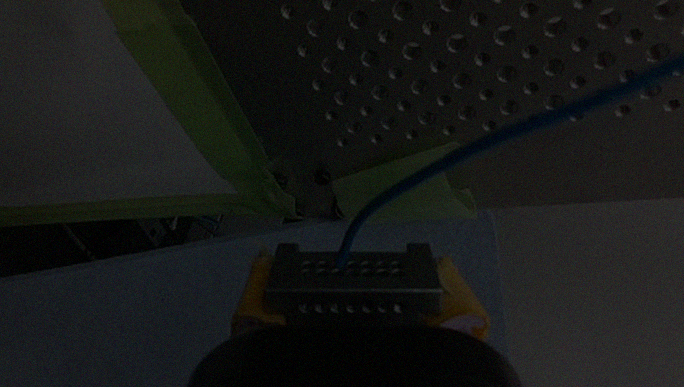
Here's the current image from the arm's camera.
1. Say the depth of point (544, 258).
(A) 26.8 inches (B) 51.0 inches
A
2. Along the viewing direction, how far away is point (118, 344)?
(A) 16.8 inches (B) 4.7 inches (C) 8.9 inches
A
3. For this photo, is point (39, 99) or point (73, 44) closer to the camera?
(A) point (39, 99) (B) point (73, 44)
B
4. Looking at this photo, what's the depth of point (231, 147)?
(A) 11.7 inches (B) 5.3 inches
A
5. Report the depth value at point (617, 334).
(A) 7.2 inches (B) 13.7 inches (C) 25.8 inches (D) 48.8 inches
C
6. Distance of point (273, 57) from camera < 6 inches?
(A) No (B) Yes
A
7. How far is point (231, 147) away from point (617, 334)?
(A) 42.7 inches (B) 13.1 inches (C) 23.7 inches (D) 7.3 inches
C
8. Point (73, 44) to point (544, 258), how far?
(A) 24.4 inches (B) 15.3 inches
A
